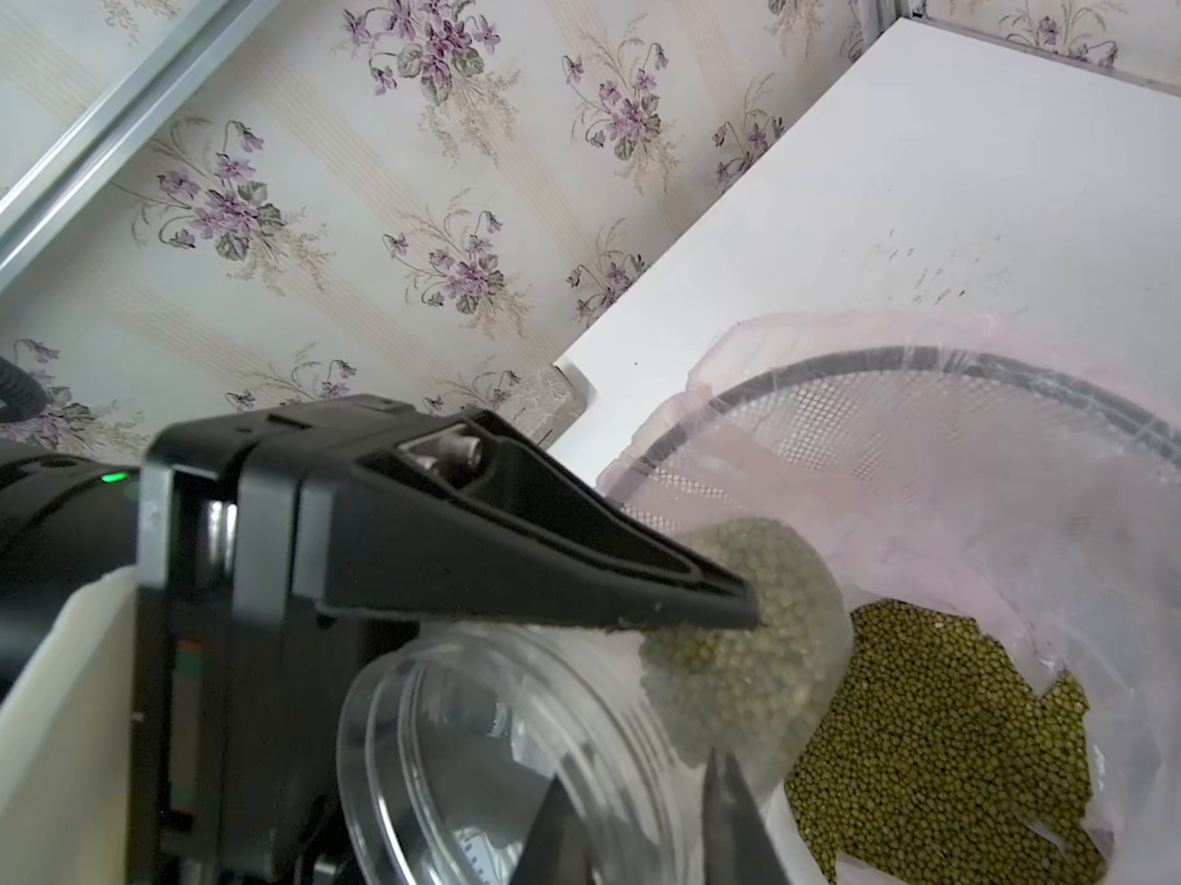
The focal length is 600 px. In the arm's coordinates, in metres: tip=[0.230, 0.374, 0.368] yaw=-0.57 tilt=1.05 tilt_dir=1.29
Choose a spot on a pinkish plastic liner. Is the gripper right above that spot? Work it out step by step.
Pinkish plastic liner: pixel (1171, 563)
Spot straight below the gripper: (665, 785)
Offset right in the picture ≈ 0.106 m
Offset up in the picture ≈ 0.054 m
Picture right, in the arm's axes = (cos(yaw), sin(yaw)) = (cos(-0.57), sin(-0.57)) = (0.842, -0.540)
Picture up, in the arm's axes = (-sin(yaw), cos(yaw)) = (0.540, 0.842)
Move = offset right × picture right + offset up × picture up = 0.106 × (0.842, -0.540) + 0.054 × (0.540, 0.842) = (0.118, -0.012) m
New position = tip + move = (0.230, 0.374) + (0.118, -0.012) = (0.348, 0.362) m
Length of the move = √(0.118² + (-0.012)²) = 0.119 m
Lined up (within 0.02 m)? 0.119 ≥ 0.02, so no
